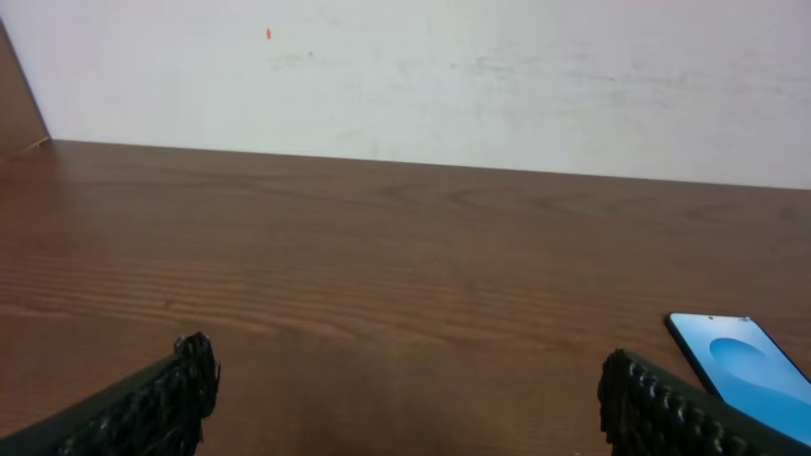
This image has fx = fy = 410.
the phone lateral offset from jaws	right: 25 centimeters
TCP to the phone along tool axis	15 centimeters
Up or down in image to aim the fingers at the phone	down
